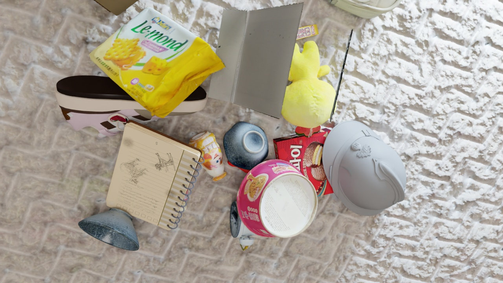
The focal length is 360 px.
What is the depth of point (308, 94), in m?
0.747
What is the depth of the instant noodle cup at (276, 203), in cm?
77.7
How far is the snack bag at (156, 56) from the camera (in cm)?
66.6
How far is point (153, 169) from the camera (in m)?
0.739
